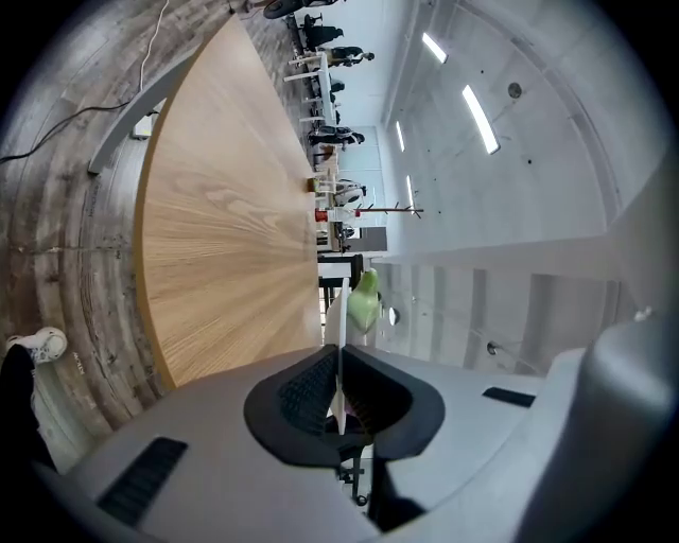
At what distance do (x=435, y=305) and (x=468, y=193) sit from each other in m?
3.018

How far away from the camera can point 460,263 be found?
1423 mm

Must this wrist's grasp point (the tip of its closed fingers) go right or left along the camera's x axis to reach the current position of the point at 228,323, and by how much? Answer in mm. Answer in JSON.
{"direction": "left", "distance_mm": 154}

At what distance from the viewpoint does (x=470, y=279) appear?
2.779m

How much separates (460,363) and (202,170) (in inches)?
183.96

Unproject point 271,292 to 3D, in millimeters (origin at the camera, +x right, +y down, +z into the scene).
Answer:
(-138, 48, 313)

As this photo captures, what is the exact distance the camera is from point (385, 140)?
453.3 centimetres

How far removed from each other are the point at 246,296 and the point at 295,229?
302mm

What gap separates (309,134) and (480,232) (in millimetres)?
4770

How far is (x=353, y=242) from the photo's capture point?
534.6cm

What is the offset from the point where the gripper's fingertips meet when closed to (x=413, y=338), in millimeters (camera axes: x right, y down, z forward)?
(2725, 2508, 5147)

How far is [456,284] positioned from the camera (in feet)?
10.612

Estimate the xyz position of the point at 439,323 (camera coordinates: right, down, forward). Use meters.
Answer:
(2.799, 1.528, 3.862)

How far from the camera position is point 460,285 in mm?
3081

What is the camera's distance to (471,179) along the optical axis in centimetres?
239.7

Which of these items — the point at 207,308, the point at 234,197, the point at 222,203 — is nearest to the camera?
the point at 207,308

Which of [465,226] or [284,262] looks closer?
[284,262]

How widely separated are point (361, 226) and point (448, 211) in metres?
2.601

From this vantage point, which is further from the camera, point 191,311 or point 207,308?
point 207,308

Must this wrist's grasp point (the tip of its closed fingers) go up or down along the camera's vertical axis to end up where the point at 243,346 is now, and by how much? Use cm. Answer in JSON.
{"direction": "down", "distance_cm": 6.4}

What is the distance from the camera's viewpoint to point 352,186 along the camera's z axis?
1906mm

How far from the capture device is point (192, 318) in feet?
0.420

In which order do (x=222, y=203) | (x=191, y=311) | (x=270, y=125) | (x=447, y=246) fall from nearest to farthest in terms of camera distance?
(x=191, y=311) < (x=222, y=203) < (x=270, y=125) < (x=447, y=246)

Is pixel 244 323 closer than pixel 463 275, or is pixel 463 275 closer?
pixel 244 323

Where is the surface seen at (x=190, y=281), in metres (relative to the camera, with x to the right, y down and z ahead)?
(-0.153, 0.013, 0.131)

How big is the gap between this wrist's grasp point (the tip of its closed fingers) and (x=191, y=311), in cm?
16.1

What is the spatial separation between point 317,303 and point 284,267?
17.48 inches
